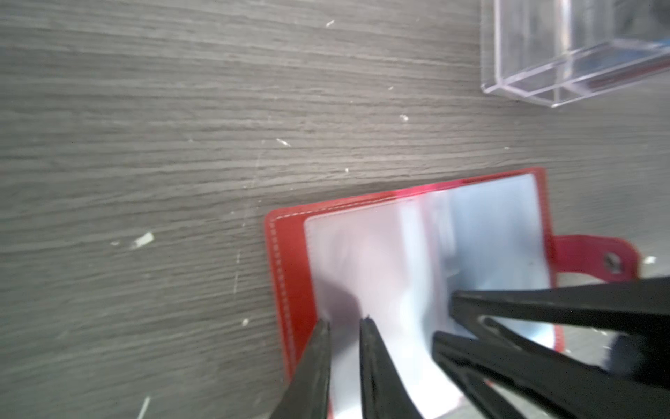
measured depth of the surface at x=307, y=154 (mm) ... 103
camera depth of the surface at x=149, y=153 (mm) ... 86
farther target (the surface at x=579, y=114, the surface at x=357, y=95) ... surface at x=579, y=114
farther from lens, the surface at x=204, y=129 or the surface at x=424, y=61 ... surface at x=424, y=61
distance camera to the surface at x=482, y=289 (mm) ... 124
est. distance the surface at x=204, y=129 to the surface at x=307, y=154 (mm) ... 41
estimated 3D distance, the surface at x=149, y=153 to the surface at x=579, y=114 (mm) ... 244
